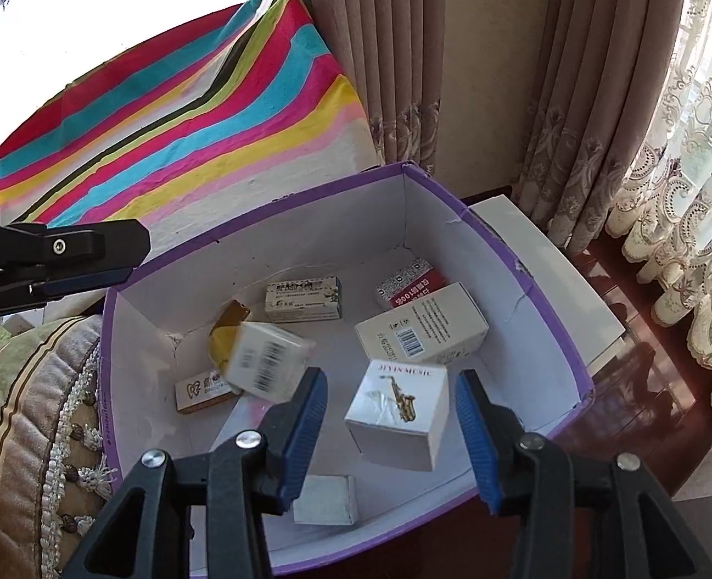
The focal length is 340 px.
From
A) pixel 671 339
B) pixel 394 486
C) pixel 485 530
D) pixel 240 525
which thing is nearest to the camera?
pixel 240 525

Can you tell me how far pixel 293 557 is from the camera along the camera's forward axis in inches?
6.45

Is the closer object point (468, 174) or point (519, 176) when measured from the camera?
point (468, 174)

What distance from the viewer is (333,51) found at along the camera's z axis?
420 mm

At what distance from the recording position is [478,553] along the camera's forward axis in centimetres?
58.3

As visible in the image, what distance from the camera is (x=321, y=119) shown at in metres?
0.335

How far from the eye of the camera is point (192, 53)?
0.531 meters

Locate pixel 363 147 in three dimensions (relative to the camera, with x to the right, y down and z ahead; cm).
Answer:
(0.5, -13.4, 30.1)

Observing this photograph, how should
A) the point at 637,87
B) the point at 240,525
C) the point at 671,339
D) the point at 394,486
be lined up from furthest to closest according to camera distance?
the point at 671,339 → the point at 637,87 → the point at 394,486 → the point at 240,525

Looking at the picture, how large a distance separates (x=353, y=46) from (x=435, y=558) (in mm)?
1050

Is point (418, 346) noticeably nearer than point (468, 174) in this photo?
Yes

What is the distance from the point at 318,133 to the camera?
33.1cm

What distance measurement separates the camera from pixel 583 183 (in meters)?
0.673

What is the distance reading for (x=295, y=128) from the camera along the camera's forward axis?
1.143 ft

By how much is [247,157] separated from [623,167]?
79.1cm

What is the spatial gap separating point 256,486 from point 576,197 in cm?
92.4

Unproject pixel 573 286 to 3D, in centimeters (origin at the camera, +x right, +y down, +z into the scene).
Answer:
(24.3, -0.3, 32.3)

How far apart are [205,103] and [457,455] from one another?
592mm

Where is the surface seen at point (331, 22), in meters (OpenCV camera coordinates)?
(-0.047, -0.383, 0.376)

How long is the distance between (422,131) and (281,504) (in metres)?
0.792

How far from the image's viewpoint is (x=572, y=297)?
0.317 meters

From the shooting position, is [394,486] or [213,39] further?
[213,39]

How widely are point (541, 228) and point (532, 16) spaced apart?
0.625 m
